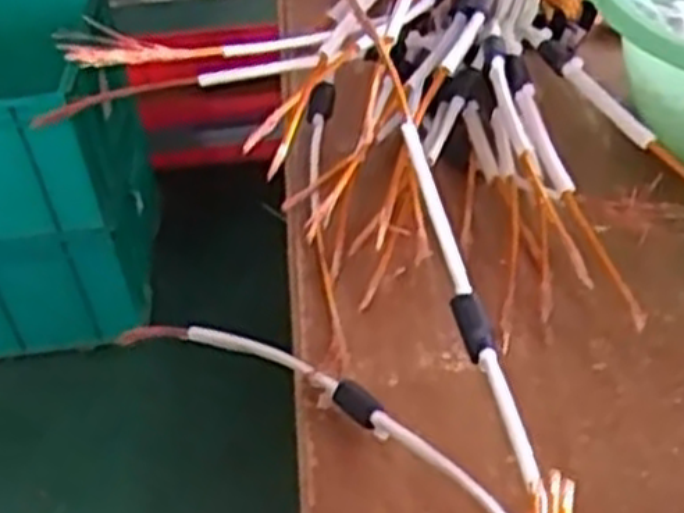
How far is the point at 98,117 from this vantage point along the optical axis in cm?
154.0

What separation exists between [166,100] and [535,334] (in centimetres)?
144.7

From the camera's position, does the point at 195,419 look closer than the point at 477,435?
No

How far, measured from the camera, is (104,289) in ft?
5.082

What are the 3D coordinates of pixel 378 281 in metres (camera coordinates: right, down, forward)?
(0.023, 0.015, 0.613)

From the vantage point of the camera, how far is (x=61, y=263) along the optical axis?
152.5 centimetres

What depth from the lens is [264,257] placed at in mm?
1926

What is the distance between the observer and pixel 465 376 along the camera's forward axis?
0.551m

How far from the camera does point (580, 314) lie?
574 millimetres

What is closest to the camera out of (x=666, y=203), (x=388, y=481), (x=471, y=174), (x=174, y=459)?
(x=388, y=481)

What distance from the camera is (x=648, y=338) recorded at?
550 mm

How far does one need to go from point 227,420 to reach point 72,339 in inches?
10.81

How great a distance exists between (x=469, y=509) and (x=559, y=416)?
73 mm

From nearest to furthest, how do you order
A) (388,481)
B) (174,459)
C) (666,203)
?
(388,481), (666,203), (174,459)

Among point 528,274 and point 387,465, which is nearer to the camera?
point 387,465

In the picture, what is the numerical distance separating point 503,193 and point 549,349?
121 millimetres

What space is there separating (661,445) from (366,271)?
0.689ft

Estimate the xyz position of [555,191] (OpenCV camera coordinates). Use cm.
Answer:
(12.7, -3.8, 60.3)

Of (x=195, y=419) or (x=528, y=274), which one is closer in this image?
(x=528, y=274)

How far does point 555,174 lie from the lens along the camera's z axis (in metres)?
0.598

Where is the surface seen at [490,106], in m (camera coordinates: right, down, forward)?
(0.100, -0.101, 0.692)

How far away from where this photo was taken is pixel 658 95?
2.025 feet

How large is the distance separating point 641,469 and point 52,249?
117.2 centimetres
